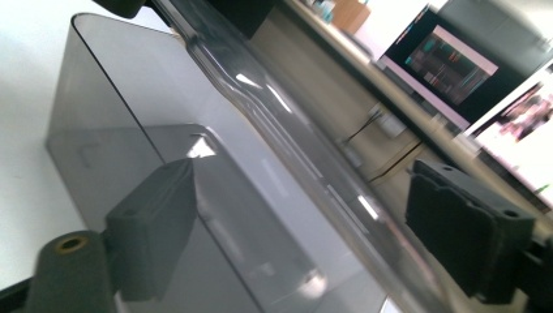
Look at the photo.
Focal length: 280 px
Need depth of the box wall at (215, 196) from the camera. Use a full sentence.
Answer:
The distance between the lens and the box wall at (215, 196) is 10.5 inches.
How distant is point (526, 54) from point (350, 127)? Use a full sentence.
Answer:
The Euclidean distance from point (350, 127) to point (526, 54) measures 109.6 inches.
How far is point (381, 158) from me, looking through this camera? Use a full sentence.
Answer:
Looking through the camera, point (381, 158) is about 53.8 inches away.
